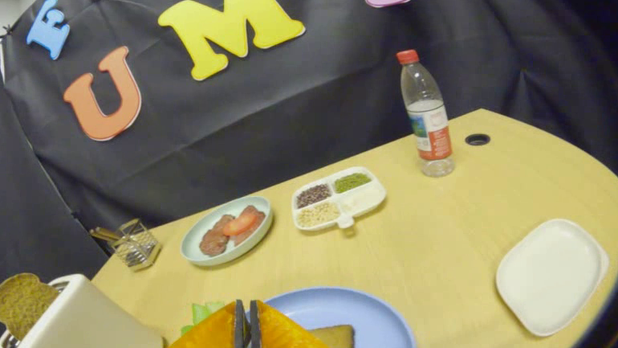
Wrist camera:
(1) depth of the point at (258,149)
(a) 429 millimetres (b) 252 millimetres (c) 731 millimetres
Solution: c
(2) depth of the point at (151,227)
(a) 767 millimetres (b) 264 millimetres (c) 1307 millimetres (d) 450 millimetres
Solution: a
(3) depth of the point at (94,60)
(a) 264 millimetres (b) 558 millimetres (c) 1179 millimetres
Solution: b
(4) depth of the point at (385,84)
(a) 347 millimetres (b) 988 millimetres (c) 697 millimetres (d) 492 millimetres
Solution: c
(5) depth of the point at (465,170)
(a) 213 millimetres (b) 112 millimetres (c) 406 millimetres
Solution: c
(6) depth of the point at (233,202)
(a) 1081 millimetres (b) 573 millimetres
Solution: b
